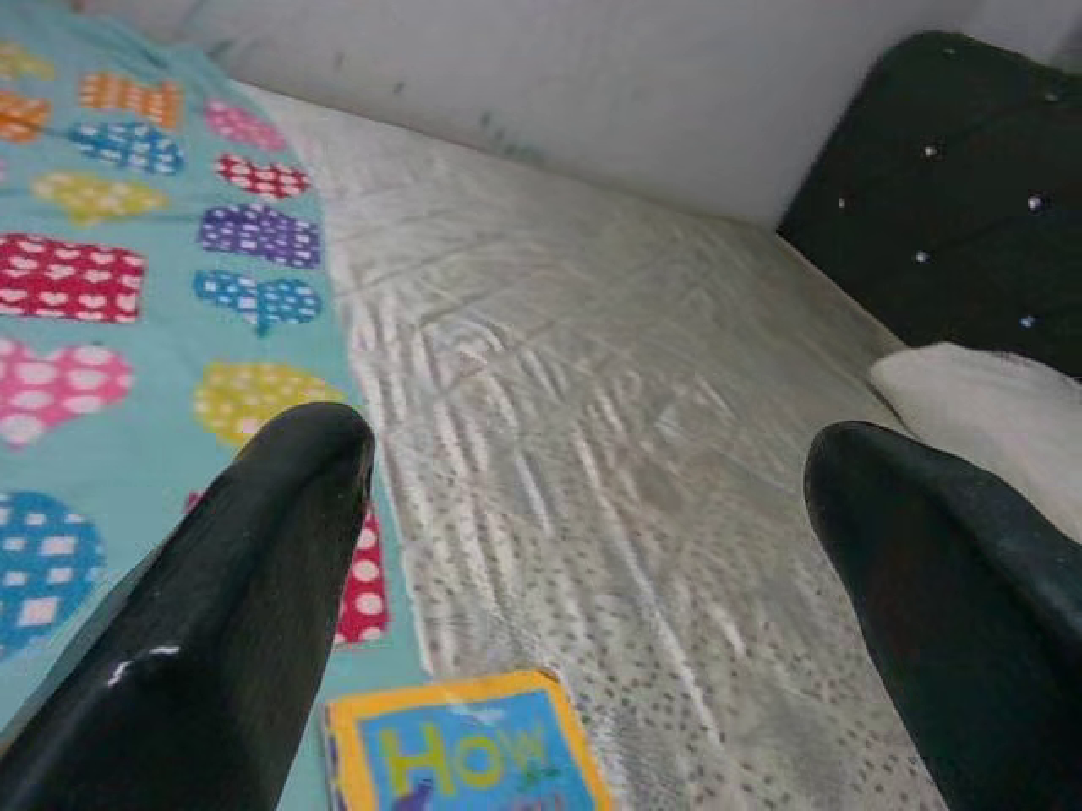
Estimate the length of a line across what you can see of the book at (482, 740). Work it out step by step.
Real size ≈ 16.9 cm
Edge pixels: (325, 740), (585, 740)
Size in pixels = 585 − 325 = 260 px
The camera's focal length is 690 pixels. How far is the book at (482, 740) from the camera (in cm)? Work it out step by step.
Depth = focal length × real size / size in pixels = 690 × 16.9 / 260 = 44.8 cm
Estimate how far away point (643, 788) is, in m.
0.453
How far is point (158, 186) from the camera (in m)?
0.812
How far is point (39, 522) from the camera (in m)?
0.443
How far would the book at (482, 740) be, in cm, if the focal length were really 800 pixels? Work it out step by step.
Depth = focal length × real size / size in pixels = 800 × 16.9 / 260 = 52.0 cm
